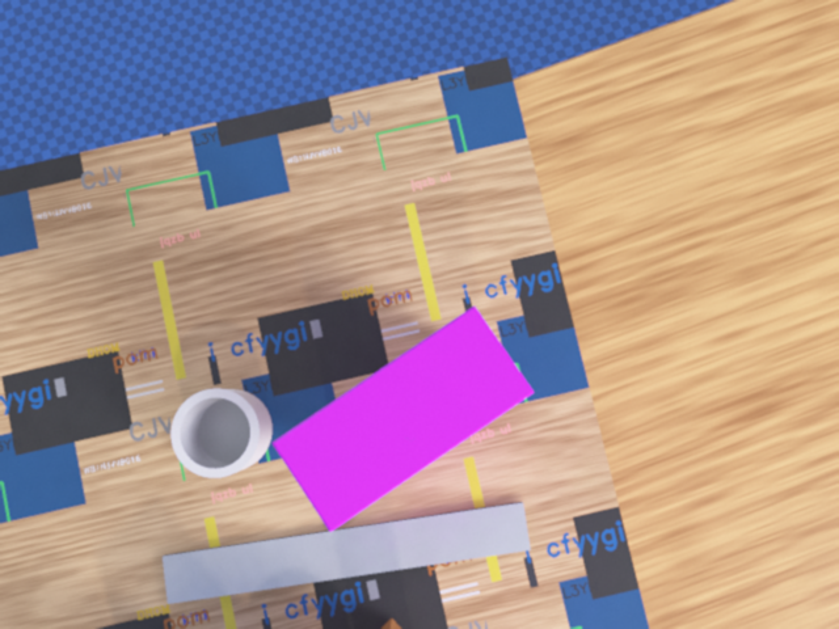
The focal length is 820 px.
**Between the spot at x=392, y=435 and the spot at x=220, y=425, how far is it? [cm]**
21 centimetres

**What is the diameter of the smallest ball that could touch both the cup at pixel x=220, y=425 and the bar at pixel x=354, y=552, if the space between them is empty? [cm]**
4 centimetres

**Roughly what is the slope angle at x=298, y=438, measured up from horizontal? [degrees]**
1 deg

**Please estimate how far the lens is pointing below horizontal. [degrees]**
84 deg

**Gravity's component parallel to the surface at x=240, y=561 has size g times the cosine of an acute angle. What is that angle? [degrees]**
90 deg

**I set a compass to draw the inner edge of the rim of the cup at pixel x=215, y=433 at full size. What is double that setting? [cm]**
4 centimetres

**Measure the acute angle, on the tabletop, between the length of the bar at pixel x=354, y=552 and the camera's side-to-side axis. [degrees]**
8 deg

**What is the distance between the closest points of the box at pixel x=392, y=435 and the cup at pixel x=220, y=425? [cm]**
3 centimetres

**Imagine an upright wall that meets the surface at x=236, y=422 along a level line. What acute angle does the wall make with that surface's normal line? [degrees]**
0 deg

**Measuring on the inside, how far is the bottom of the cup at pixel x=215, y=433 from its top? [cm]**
4 centimetres

